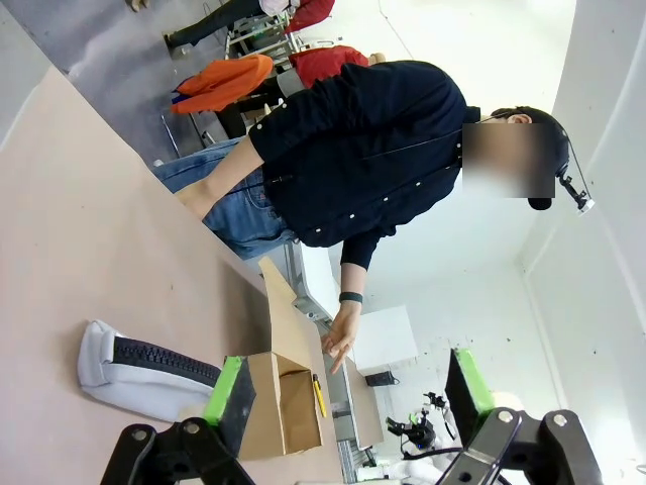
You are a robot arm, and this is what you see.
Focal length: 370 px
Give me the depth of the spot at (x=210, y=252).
Roughly 2.2ft.

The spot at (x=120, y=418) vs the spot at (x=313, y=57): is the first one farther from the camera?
No.

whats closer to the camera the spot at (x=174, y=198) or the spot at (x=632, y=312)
The spot at (x=174, y=198).

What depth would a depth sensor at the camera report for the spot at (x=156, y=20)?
Roughly 6.6ft.

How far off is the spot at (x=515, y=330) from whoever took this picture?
Roughly 10.4ft.

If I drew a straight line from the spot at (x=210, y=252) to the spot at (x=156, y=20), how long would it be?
Roughly 7.4ft.

